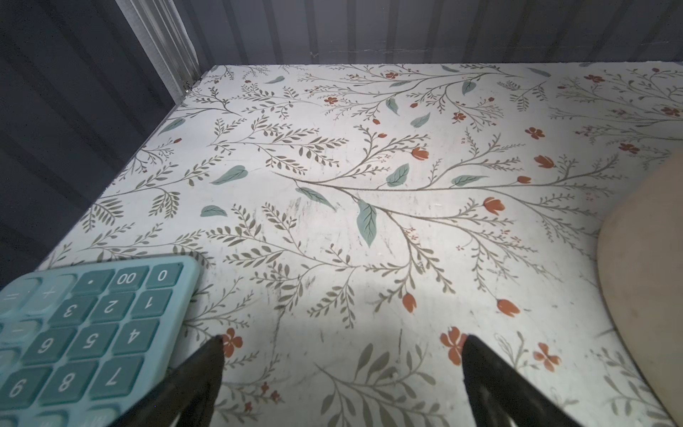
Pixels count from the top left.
Query: How far is it from point 297,42 over to point 439,412? Use cm. A rough figure will do.
Result: 42 centimetres
Query: How far from the camera would you say point 241,354 is? Use cm. A rough figure will do.
Result: 13 centimetres
Query: Range to point 297,42? Use cm. A rough figure will do.
Result: 35 centimetres
